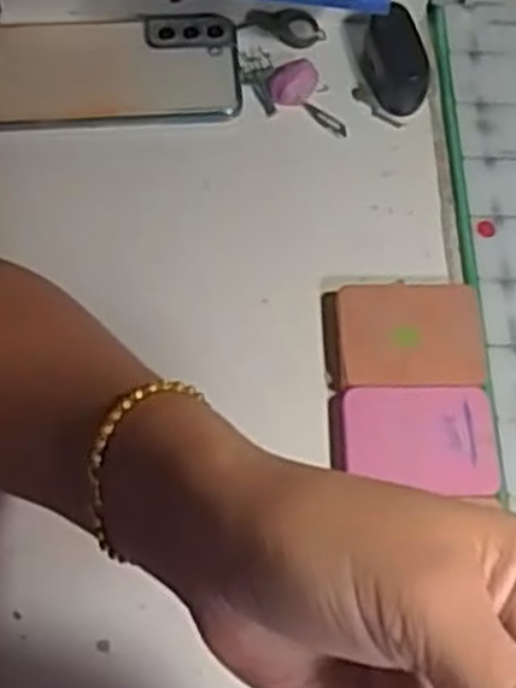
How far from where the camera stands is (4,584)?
43.2 centimetres

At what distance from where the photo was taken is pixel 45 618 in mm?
428

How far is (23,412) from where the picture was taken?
0.334 metres

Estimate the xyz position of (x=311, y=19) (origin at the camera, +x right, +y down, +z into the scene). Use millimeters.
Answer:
(32, -196, 568)

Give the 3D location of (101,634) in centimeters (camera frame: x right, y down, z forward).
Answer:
(-6.7, 12.4, 42.6)

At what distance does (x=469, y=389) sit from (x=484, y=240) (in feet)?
0.295

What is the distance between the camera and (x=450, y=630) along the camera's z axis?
0.210m

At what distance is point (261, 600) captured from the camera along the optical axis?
24.1 cm

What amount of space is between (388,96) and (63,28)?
7.80 inches

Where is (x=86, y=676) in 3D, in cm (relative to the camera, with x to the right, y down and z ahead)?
(-7.2, 13.9, 41.8)

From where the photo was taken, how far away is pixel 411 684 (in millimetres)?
226

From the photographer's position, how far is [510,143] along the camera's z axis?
532 mm

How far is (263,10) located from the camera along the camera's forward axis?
571 millimetres

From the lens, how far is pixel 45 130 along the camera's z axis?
0.536 metres
